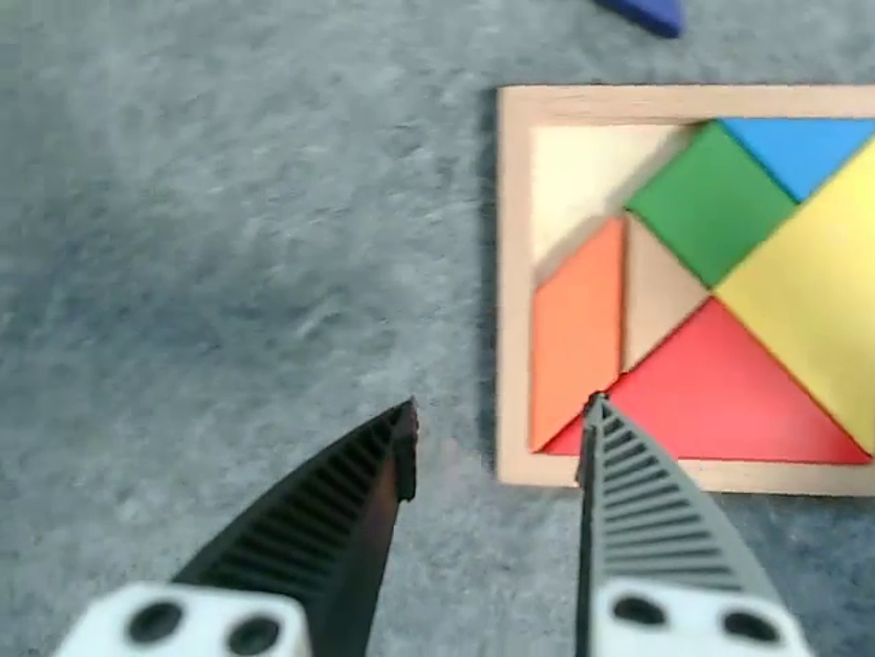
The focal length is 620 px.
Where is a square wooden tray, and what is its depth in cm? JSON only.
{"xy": [527, 108], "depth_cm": 18.6}
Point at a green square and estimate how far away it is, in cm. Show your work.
Pixel: (712, 204)
Edge pixels: (668, 249), (755, 162)
Apparent size = sqrt((755 - 668)^2 + (249 - 162)^2) = 123 px
Physical size: about 3.6 cm
Distance from the camera = focal length * physical size / apparent size = 620 * 3.6 / 123 = 18.1 cm
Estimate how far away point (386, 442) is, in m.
0.118
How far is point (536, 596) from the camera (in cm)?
19.8
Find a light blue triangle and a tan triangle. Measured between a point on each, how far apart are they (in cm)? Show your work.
Light blue triangle: pixel (800, 151), depth: about 18.2 cm
Tan triangle: pixel (661, 294), depth: about 18.9 cm
Gap in the image plane: about 5.7 cm
Depth gap = 18.9 - 18.2 = 0.7 cm
Distance = sqrt(gap in the image plane^2 + depth gap^2) = sqrt(5.7^2 + 0.7^2) = 5.7 cm
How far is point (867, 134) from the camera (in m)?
0.182
